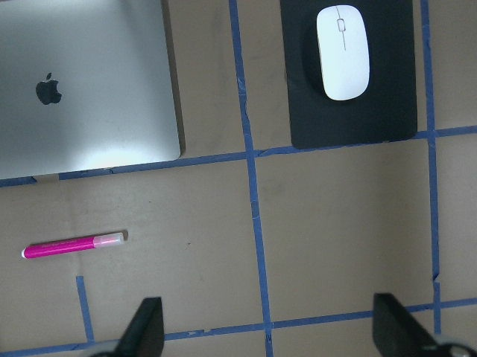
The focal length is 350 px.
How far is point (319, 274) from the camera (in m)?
0.472
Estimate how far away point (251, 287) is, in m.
0.473
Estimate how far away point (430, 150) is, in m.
0.453
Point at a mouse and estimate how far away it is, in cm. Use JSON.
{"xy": [340, 24], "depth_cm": 41.0}
